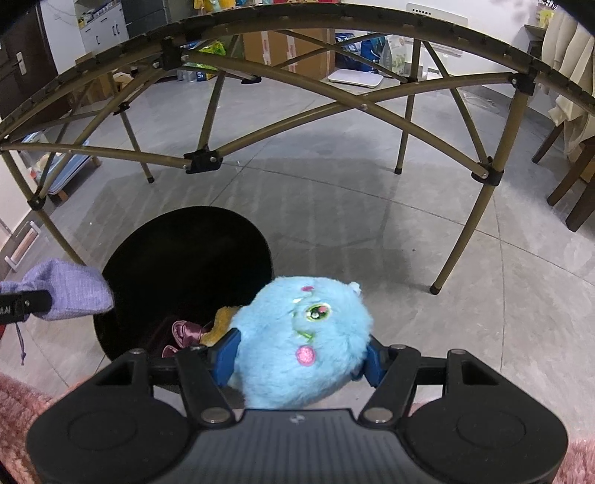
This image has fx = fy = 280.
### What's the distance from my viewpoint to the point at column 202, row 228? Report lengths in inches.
Roughly 13.7 inches.

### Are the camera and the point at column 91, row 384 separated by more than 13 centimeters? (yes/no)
No.

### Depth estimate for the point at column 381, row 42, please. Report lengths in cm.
Roughly 132.7 centimeters.

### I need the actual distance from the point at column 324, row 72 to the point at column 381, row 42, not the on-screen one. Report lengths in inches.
Roughly 20.4 inches.

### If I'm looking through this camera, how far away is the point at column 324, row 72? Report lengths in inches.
Roughly 53.8 inches.

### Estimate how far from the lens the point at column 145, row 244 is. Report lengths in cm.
Roughly 32.7 centimeters.

